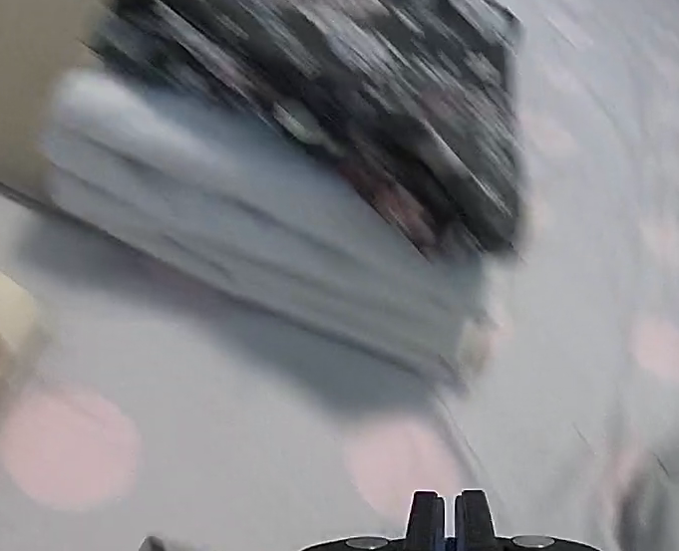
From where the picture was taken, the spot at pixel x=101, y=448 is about 15.2 inches away.
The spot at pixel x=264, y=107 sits 14.0 inches from the camera.
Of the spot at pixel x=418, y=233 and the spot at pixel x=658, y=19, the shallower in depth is the spot at pixel x=418, y=233.
